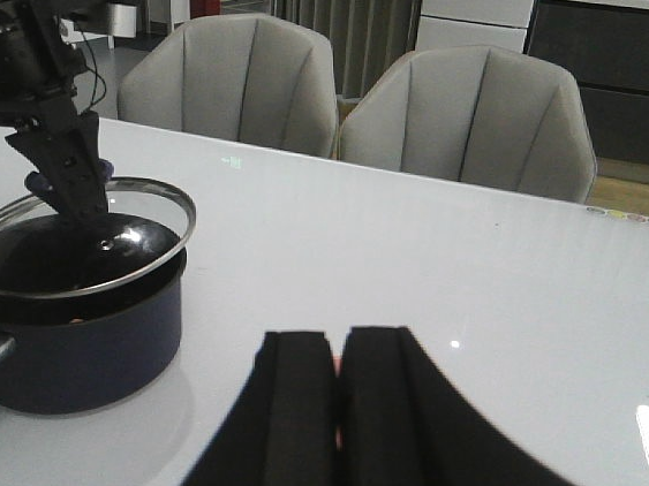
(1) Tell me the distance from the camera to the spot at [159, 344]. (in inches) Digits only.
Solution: 17.8
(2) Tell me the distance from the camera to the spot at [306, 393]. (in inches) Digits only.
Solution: 4.0
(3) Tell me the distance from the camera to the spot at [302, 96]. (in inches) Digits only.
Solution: 44.6
